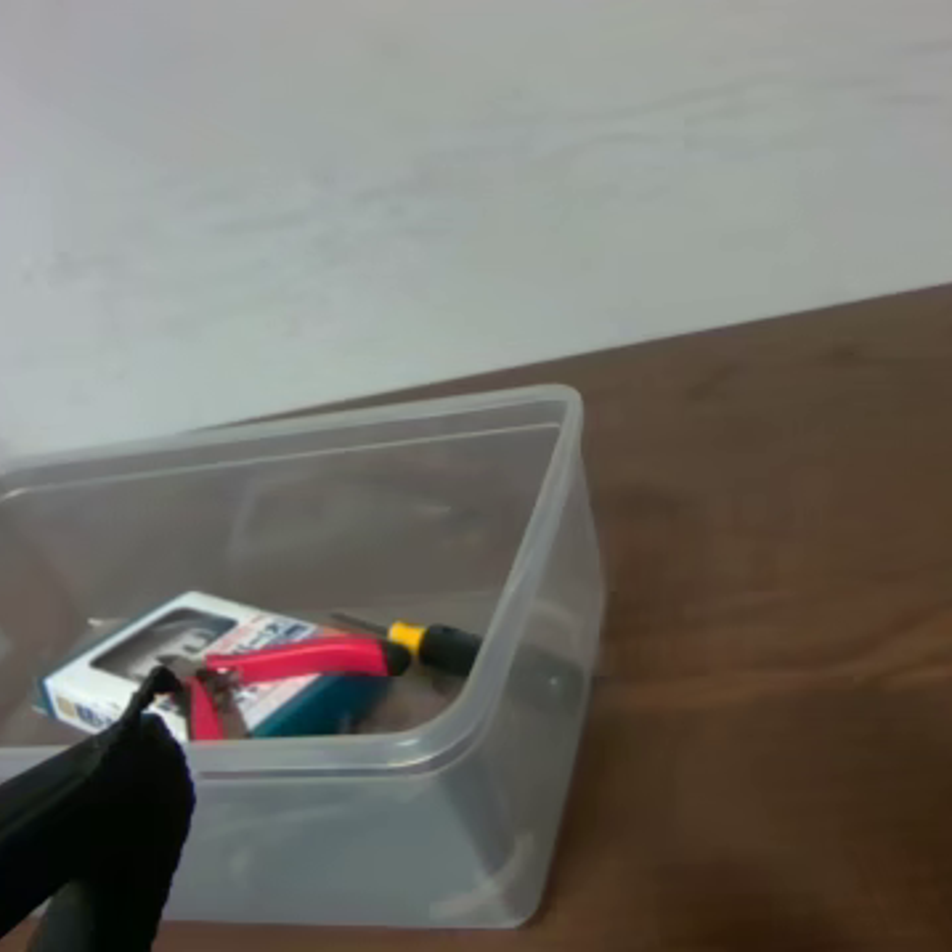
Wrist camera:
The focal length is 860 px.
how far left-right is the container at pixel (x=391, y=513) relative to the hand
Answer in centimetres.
9.5 centimetres left.
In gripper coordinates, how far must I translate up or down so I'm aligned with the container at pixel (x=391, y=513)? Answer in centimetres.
11.3 centimetres down.
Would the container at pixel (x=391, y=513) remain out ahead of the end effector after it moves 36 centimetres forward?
No.
